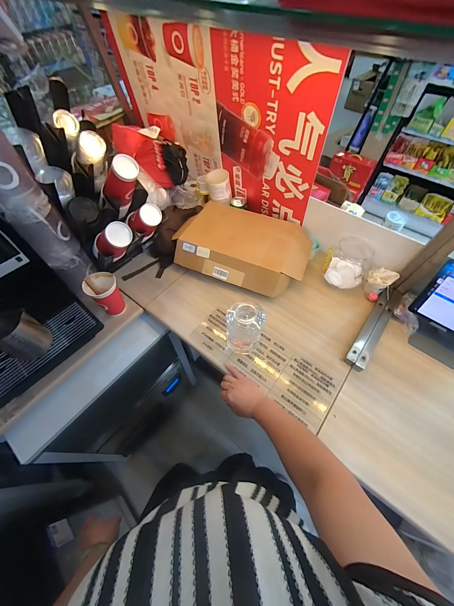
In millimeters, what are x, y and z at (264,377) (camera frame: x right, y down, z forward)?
(102, 203, 652)

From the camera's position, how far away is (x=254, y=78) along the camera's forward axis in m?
0.597

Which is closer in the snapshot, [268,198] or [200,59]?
[200,59]

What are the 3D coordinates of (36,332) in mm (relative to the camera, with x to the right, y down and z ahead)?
(-470, 72, 589)

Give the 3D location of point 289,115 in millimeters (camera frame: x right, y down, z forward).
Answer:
(159, -481, 612)

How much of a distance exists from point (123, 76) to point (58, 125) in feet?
1.379

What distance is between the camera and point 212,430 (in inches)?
52.38

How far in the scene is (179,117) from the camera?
2.781 ft

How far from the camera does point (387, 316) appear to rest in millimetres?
710

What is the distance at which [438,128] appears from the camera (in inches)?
67.07

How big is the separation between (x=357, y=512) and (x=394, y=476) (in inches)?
13.64

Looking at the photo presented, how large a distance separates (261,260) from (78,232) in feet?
1.739

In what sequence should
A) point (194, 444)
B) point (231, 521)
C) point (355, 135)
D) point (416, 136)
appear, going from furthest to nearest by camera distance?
point (355, 135)
point (416, 136)
point (194, 444)
point (231, 521)

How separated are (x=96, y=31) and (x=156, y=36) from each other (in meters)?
0.261

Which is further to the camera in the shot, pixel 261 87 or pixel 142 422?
pixel 142 422

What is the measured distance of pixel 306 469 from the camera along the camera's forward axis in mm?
384

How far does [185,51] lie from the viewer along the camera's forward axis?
0.655m

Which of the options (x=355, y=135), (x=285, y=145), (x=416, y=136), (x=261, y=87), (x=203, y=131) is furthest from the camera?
(x=355, y=135)

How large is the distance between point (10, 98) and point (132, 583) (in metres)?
0.991

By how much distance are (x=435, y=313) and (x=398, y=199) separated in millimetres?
2009

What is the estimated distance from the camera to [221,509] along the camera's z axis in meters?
0.274

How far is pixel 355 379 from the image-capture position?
643mm

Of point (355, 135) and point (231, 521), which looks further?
point (355, 135)
